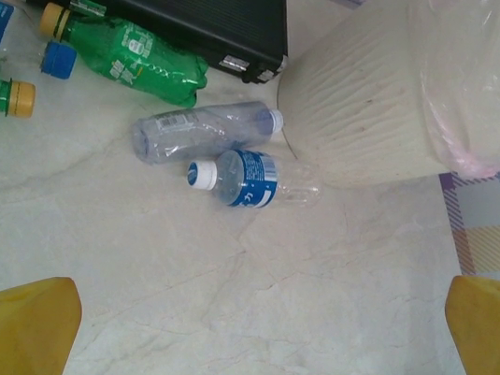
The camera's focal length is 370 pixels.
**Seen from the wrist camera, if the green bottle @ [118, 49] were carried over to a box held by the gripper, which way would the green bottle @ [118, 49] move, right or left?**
right

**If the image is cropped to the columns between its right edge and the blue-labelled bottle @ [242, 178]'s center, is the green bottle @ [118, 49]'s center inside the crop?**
no

